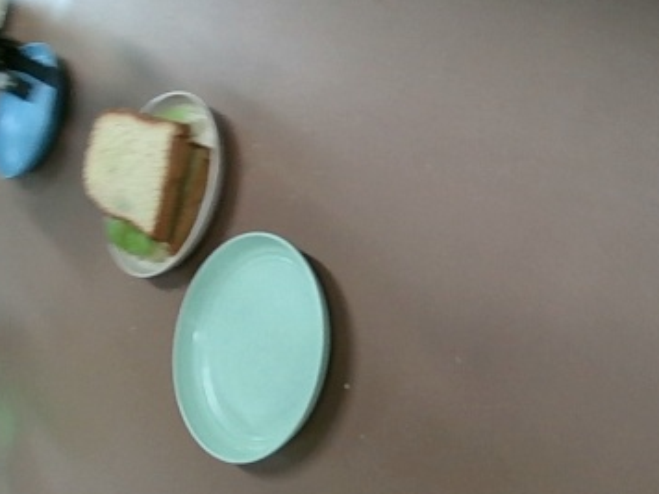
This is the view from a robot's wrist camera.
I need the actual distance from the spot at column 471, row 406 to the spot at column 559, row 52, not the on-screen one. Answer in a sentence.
The Euclidean distance from the spot at column 471, row 406 to the spot at column 559, row 52 measures 24.7 centimeters.

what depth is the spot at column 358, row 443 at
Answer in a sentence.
The spot at column 358, row 443 sits 54.1 centimeters from the camera.

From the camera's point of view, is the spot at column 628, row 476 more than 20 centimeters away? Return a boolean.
True

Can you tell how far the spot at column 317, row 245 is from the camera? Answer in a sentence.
The spot at column 317, row 245 sits 61.5 centimeters from the camera.

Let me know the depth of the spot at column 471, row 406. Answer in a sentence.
The spot at column 471, row 406 is at a depth of 47.8 centimeters.

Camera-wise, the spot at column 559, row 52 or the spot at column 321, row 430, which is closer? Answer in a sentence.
Comparing the spot at column 559, row 52 with the spot at column 321, row 430, the nearer to the camera is the spot at column 559, row 52.

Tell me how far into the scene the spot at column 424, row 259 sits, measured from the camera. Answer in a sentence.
Along the camera's viewing axis, the spot at column 424, row 259 is 53.0 centimeters out.

